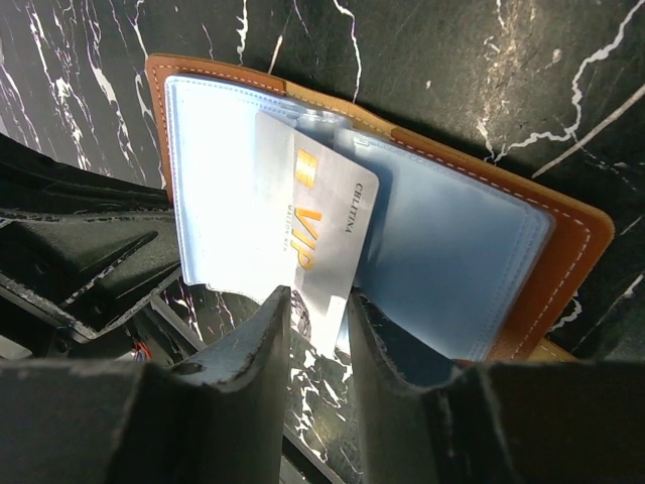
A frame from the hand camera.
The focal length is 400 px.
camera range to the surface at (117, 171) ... 0.28 m.
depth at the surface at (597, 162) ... 0.08 m.
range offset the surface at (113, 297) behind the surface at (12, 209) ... 0.04 m.
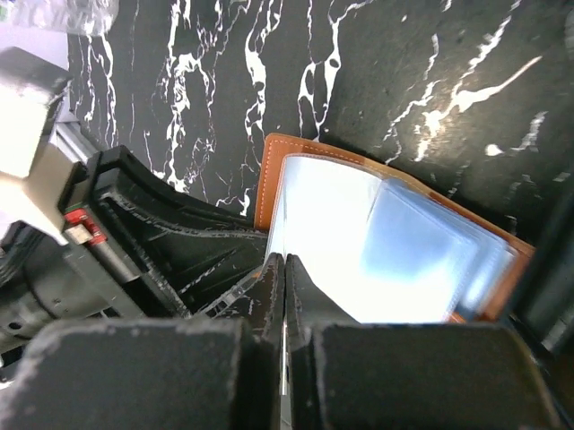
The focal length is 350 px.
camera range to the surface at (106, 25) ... 0.35 m.
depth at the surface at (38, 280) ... 0.18 m.
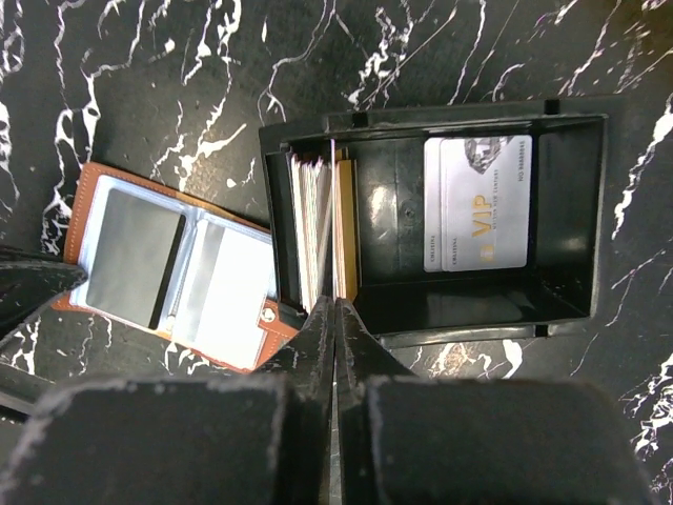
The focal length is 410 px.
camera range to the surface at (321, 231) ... 0.22 m.
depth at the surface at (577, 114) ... 0.19 m.
